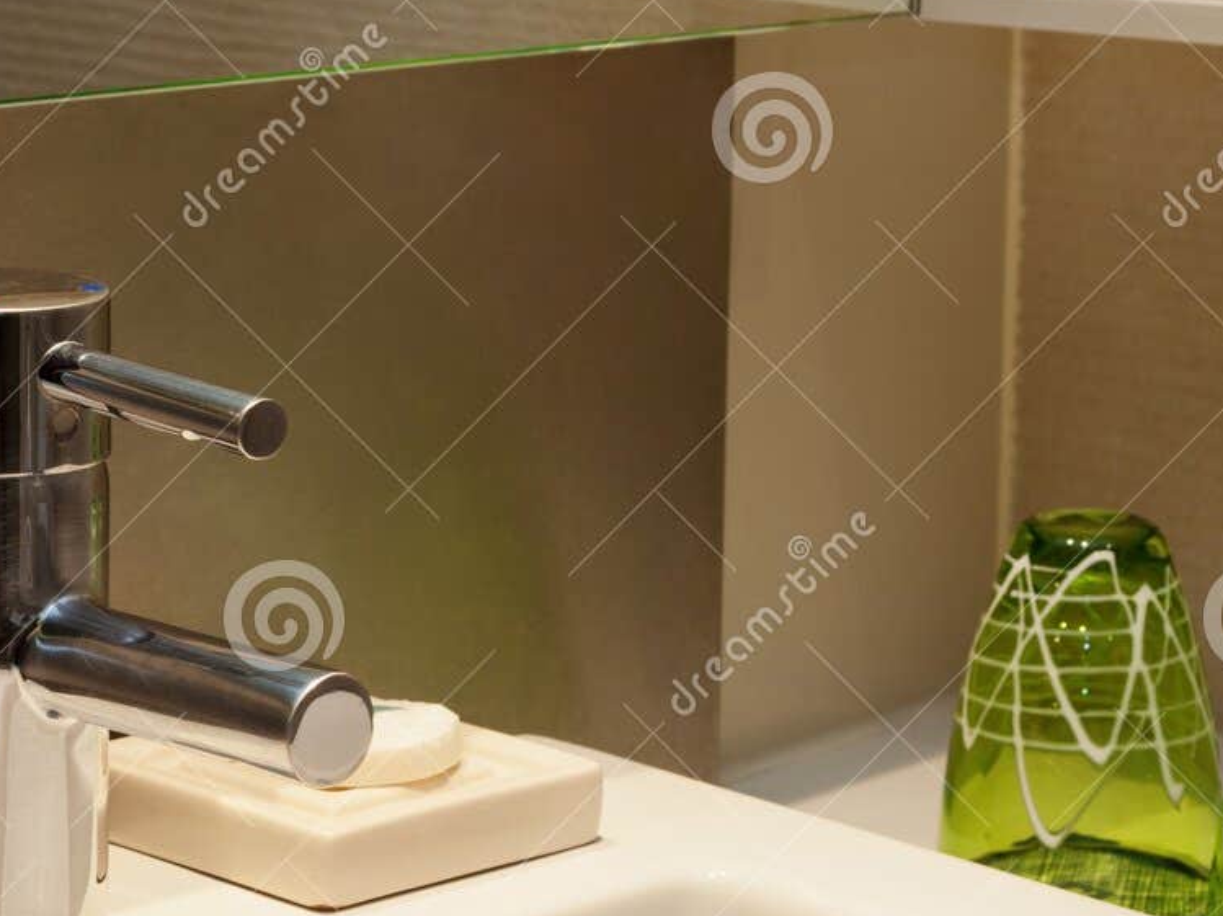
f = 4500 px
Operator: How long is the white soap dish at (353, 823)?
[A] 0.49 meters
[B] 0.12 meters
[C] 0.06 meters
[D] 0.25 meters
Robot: [B] 0.12 meters
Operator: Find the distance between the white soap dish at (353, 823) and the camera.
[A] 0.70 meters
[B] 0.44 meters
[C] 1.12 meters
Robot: [C] 1.12 meters
